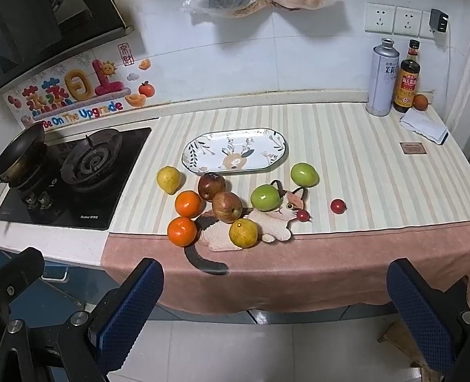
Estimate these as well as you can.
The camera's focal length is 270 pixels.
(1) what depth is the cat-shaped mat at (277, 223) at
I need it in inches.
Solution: Depth: 22.8 inches.
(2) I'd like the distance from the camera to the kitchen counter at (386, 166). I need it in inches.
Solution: About 24.3 inches from the camera.
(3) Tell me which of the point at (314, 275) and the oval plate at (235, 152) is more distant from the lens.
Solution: It would be the oval plate at (235, 152).
